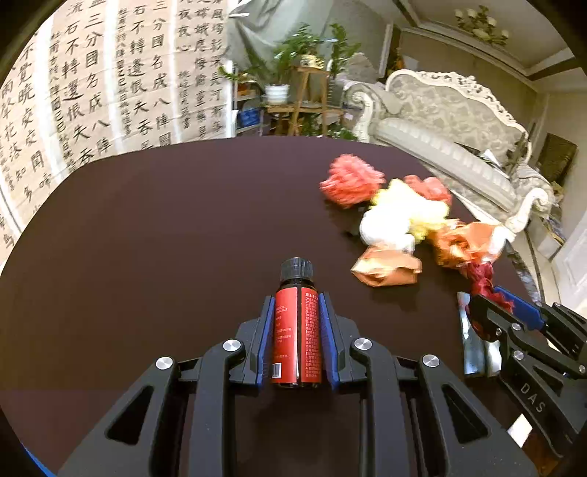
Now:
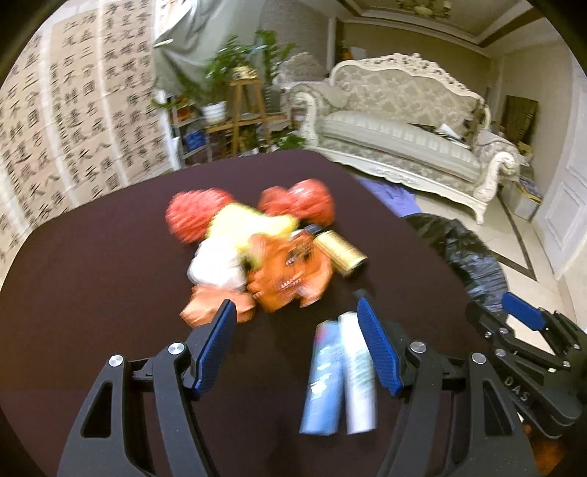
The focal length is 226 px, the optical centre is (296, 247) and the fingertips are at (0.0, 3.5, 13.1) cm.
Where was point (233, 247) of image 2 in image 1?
[405, 217]
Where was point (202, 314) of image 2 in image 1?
[385, 272]
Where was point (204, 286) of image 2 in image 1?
[379, 247]
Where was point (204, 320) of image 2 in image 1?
[388, 277]
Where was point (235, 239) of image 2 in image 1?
[408, 211]
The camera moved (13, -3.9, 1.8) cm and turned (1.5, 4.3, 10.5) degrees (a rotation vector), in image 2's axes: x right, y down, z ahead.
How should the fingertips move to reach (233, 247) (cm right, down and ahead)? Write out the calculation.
Same point in image 1: (405, 217)
Lens distortion: too large to triangulate
Estimated depth ≈ 17.7 cm
Right of the camera ≈ -5.1 cm
Down from the camera ≈ 0.0 cm
Offset = (right, down, depth) - fingertips = (-5.1, 0.0, 17.7) - (0.0, 3.5, 13.1) = (-5.1, -3.5, 4.6) cm
Is that point where the fingertips would close? no
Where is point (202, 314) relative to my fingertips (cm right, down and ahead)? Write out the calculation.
Same point in image 1: (385, 272)
Lens distortion: too large to triangulate
Estimated depth ≈ 15.2 cm
Right of the camera ≈ -7.0 cm
Down from the camera ≈ 5.0 cm
Offset = (right, down, depth) - fingertips = (-7.0, 5.0, 15.2) - (0.0, 3.5, 13.1) = (-7.0, 1.5, 2.1) cm
Is that point where the fingertips would close? no
